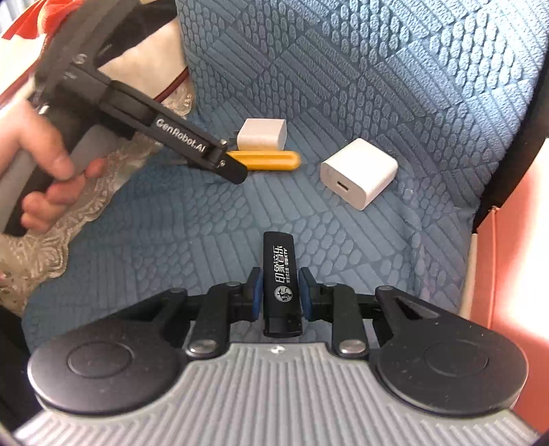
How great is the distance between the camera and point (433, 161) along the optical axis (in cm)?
19.0

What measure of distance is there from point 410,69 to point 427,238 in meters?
0.133

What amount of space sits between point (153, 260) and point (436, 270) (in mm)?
225

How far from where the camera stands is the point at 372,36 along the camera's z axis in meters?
0.148

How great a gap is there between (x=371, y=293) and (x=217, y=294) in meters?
0.120

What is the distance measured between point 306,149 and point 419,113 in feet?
0.376

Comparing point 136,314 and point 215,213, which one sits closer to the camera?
point 136,314

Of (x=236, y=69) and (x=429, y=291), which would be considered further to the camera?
(x=236, y=69)

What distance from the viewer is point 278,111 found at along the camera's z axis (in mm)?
246

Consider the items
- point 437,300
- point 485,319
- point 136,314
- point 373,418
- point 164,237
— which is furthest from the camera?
point 164,237

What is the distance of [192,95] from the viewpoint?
27.7 cm

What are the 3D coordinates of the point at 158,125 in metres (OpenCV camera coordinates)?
(-0.072, -0.053, 0.131)

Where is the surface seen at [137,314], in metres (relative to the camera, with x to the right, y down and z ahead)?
(-0.046, 0.032, 0.068)

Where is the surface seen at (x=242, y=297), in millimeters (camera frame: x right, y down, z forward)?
(-14, 32, 94)

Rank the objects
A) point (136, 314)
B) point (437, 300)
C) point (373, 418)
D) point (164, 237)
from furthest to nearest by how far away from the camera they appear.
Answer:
point (164, 237), point (437, 300), point (136, 314), point (373, 418)

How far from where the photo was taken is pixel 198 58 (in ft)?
0.750

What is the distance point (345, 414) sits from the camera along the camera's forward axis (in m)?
0.036

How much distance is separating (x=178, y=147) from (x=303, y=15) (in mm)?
146

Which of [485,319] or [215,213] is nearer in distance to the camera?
[485,319]

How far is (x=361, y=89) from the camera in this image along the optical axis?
0.617ft

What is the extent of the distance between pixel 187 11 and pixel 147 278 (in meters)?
0.263

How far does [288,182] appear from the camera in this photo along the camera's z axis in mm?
225

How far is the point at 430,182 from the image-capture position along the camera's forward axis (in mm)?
200
